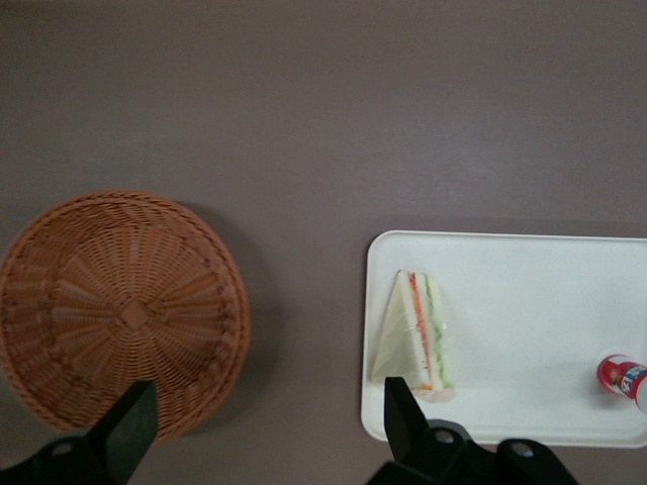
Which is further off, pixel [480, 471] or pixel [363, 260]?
pixel [363, 260]
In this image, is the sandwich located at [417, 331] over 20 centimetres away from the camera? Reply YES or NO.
YES
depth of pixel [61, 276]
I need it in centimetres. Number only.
47.7
